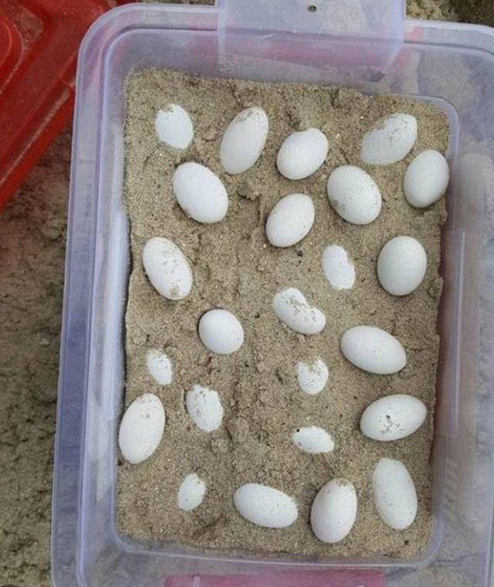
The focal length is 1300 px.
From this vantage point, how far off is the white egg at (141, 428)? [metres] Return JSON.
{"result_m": 1.02}
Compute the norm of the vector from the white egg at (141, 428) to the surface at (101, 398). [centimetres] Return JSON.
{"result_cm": 4}
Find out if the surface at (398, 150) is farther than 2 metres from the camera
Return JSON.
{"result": false}
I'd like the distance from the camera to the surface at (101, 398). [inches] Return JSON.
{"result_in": 41}
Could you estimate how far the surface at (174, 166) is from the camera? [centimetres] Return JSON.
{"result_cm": 104}
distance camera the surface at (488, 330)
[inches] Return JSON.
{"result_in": 41}
